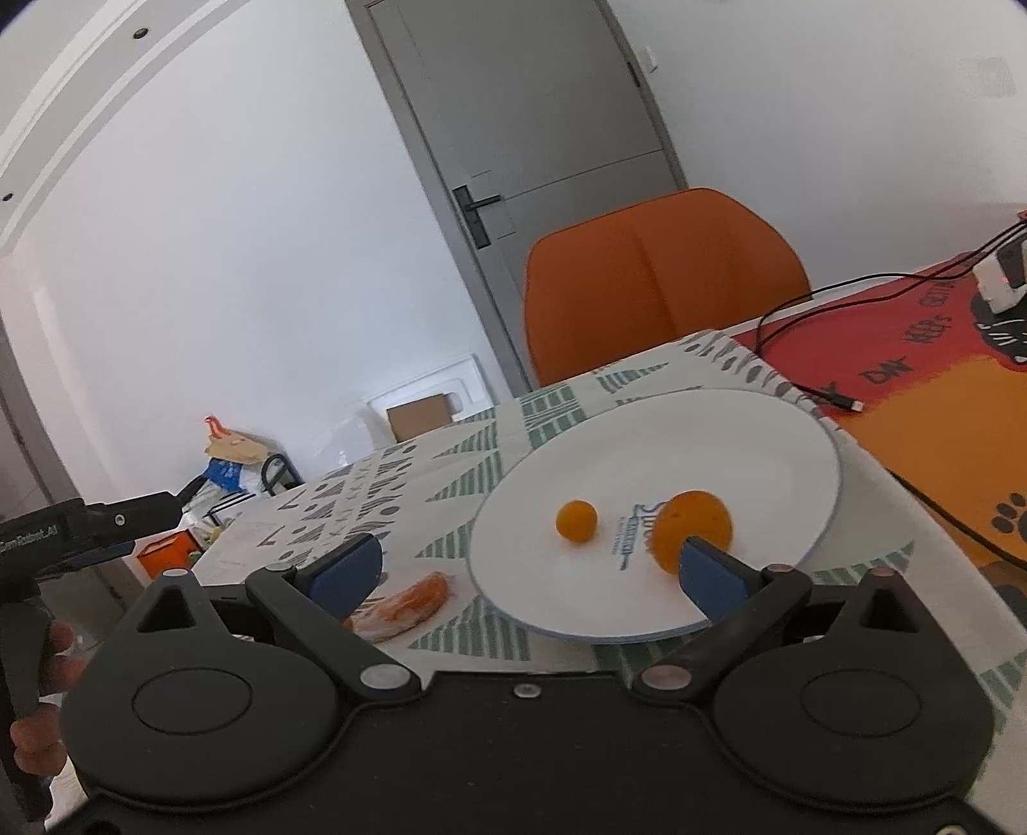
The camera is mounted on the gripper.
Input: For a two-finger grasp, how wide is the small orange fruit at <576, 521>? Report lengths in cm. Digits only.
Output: 2.6
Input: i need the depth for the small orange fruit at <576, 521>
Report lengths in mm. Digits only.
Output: 273
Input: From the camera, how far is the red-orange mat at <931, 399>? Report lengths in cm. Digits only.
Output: 25.4
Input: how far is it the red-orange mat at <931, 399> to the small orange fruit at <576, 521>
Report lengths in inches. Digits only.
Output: 10.8
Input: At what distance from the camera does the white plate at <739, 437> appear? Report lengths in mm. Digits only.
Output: 277
